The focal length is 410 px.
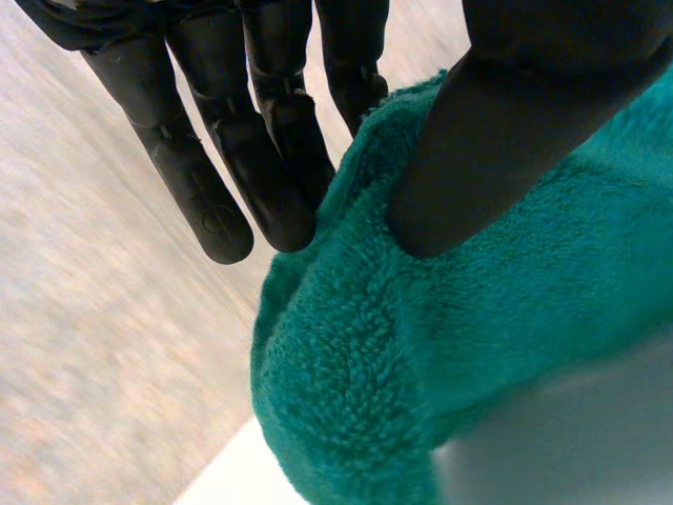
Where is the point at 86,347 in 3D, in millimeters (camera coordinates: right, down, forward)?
(-315, 115, 514)

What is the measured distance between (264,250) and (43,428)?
0.35 meters

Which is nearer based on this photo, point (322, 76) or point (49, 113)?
point (49, 113)

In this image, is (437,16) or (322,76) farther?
(437,16)

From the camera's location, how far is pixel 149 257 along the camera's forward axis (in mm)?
565

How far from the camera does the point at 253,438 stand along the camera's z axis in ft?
1.81

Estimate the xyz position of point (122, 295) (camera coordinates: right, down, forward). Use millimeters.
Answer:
(-284, 52, 543)

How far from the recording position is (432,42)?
2.941ft

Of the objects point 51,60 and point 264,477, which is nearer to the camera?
point 264,477

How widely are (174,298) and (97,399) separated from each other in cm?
15.3

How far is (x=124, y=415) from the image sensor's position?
20.59 inches

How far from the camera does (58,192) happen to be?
526 millimetres

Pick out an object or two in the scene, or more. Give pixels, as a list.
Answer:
- fluffy towel [463, 358]

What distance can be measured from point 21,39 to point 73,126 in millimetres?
124

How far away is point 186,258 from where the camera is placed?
588mm

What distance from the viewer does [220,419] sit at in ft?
1.89

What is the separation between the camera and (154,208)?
57.8 cm

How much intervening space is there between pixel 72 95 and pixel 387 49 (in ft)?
1.88
